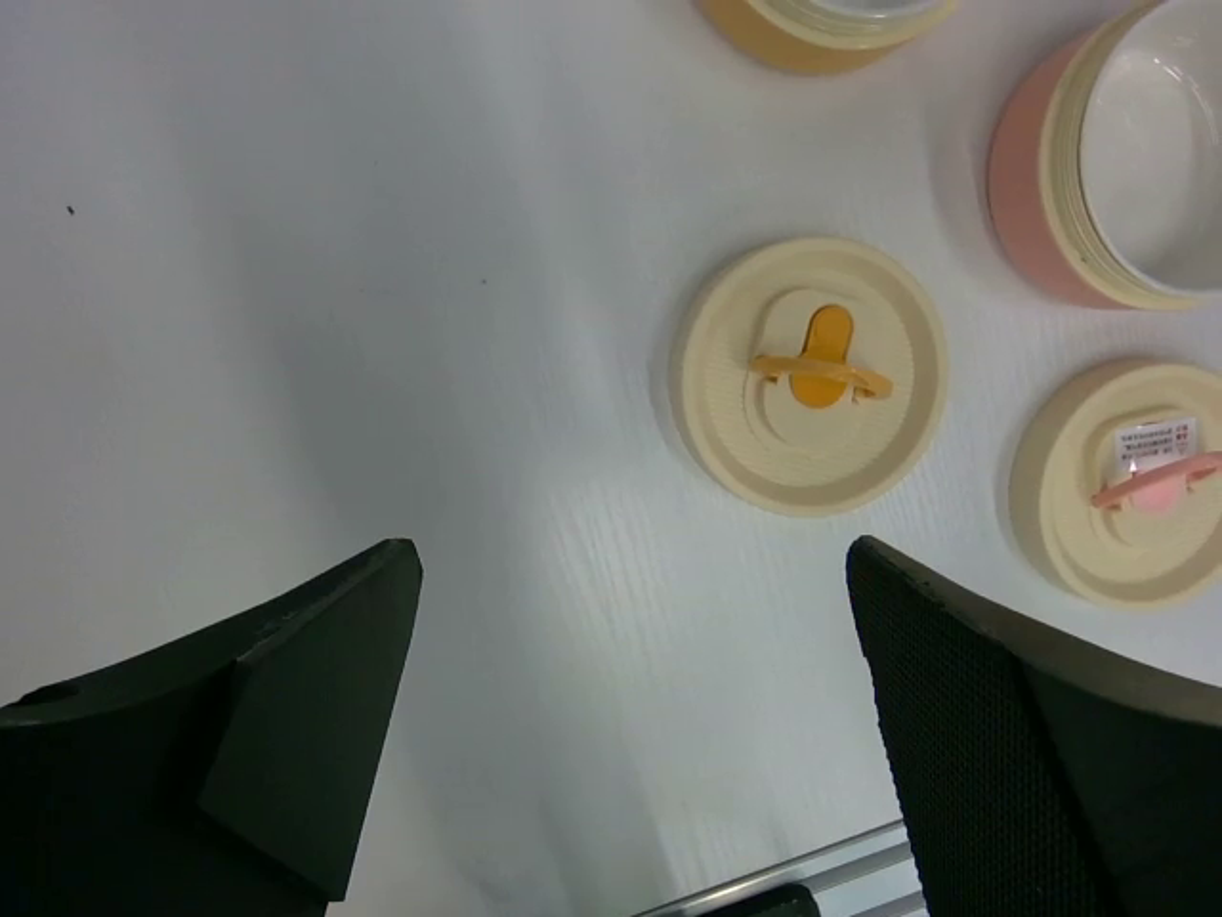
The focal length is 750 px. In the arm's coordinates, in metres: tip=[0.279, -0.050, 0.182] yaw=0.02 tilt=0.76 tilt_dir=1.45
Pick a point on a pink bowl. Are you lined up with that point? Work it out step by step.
Pink bowl: at (1016, 201)
Where the gripper would land if lowered straight down: (577, 459)
Gap right in the picture ≈ 0.177 m
Gap up in the picture ≈ 0.103 m
Picture right, in the arm's axes = (cos(yaw), sin(yaw)) = (cos(0.02), sin(0.02)) = (1.000, 0.020)
Picture up, in the arm's axes = (-sin(yaw), cos(yaw)) = (-0.020, 1.000)
Move = gap right × picture right + gap up × picture up = 0.177 × (1.000, 0.020) + 0.103 × (-0.020, 1.000) = (0.175, 0.107) m
Target = tip + move = (0.279, -0.050) + (0.175, 0.107) = (0.454, 0.057) m
Distance to move = √(0.175² + 0.107²) = 0.205 m
Lined up (within 0.02 m)? 0.205 ≥ 0.02, so no
